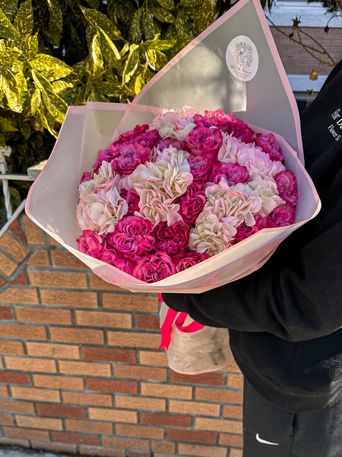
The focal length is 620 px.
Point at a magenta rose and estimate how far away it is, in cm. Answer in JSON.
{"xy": [133, 237], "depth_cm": 120.5}
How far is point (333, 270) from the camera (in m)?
1.192
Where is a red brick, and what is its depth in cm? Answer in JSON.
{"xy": [58, 279], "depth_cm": 194.6}
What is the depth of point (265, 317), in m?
1.280
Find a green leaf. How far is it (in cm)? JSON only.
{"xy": [51, 67], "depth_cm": 161.3}
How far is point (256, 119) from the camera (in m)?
1.401
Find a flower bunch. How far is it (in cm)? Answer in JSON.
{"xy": [183, 193], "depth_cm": 121.9}
